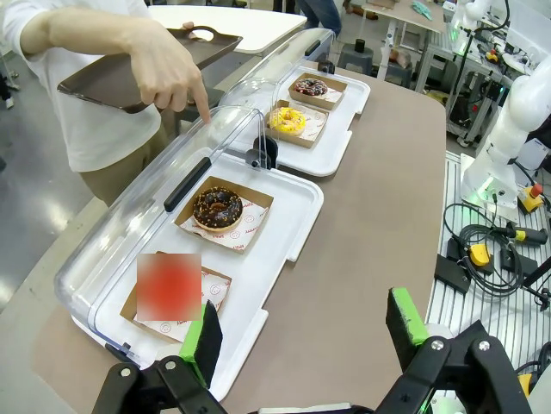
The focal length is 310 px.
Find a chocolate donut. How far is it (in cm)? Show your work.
Location: (217, 207)
Edge pixels: (193, 208), (243, 208)
Span in the image = 243 − 193 = 50 px
Actual span ≈ 9.3 cm
Distance from the camera = focal length × actual span ÷ span in the image = 310 × 9.3 ÷ 50 = 57.7 cm
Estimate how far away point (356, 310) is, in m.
0.487
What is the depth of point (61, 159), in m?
1.981
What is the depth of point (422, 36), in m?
3.572
